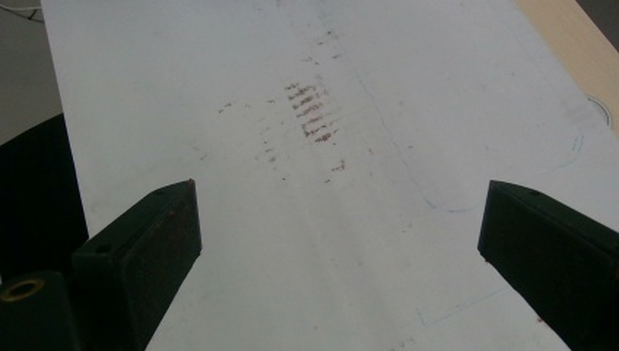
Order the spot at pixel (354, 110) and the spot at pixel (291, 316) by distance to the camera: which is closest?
The spot at pixel (291, 316) is closest.
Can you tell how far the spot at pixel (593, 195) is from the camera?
Roughly 11.7 inches from the viewpoint.
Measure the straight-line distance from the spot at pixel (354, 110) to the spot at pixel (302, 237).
Approximately 5.4 inches.
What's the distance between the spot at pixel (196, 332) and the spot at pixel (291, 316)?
Close to 3.2 inches.
